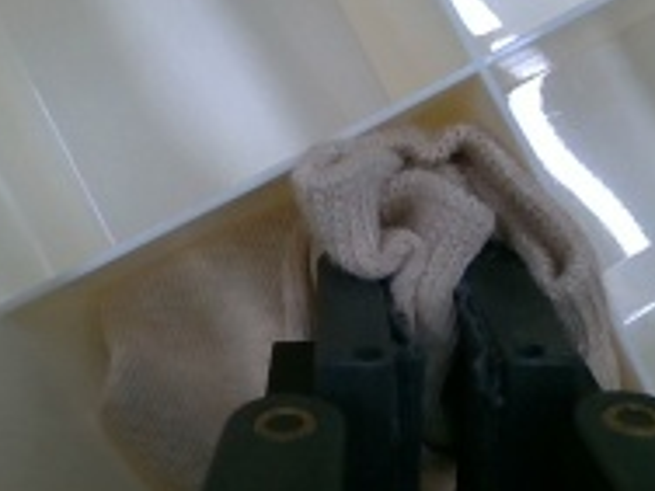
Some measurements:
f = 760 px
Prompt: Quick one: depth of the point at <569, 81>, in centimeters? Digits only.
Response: 14.0

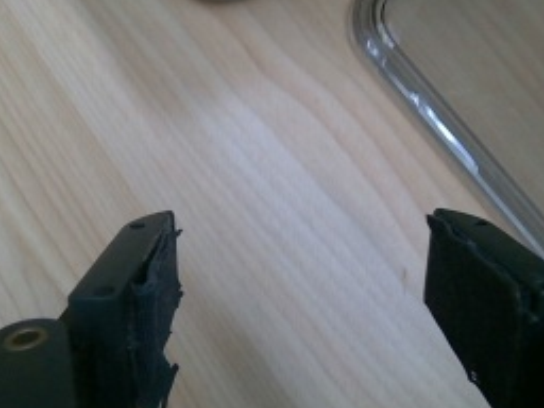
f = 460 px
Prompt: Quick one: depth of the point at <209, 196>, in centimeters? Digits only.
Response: 16.5

